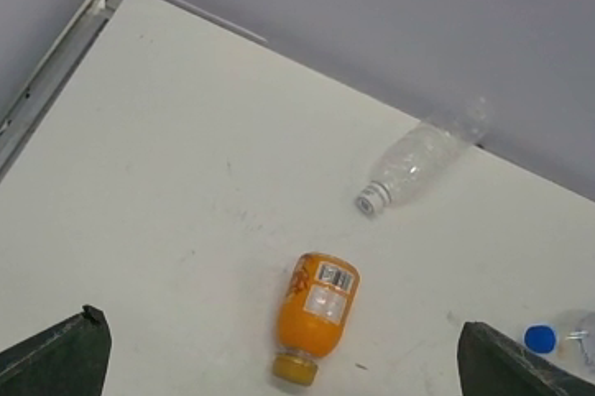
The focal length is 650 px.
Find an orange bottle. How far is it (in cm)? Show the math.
Pixel: (322, 288)
Edges: (291, 381), (333, 257)
Span in pixels = √((333 − 291)² + (381 − 257)²) = 131 px
Physical span ≈ 12.0 cm
Distance = focal length × physical span ÷ span in pixels = 650 × 12.0 ÷ 131 = 59.5 cm
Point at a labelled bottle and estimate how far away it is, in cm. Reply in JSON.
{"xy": [585, 340], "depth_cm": 72.0}
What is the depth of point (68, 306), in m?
0.579
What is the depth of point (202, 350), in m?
0.600
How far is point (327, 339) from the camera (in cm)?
58.9
